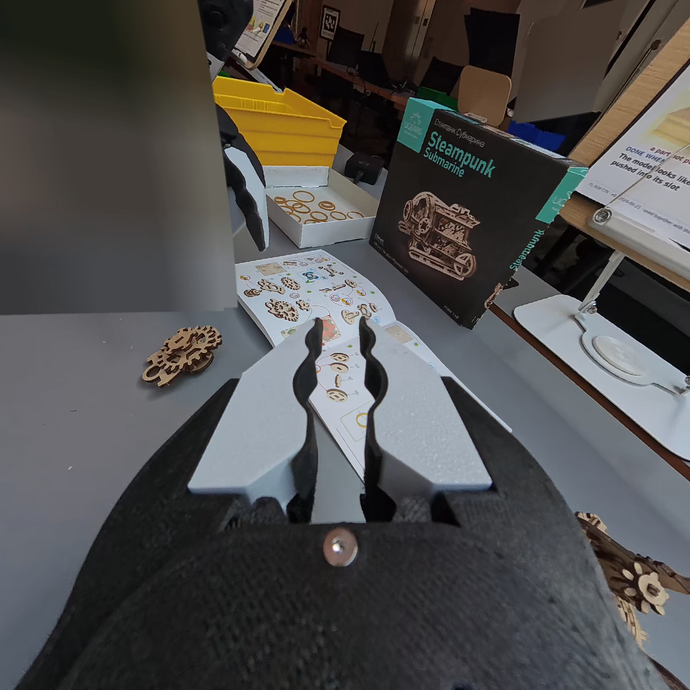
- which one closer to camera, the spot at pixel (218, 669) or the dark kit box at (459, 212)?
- The spot at pixel (218, 669)
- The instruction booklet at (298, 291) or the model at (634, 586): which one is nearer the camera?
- The model
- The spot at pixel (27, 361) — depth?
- Around 0.204 m
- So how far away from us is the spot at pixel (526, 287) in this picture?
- Around 0.450 m
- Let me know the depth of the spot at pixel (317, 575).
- Around 0.047 m
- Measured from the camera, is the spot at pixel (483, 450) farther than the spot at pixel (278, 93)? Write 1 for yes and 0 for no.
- 0
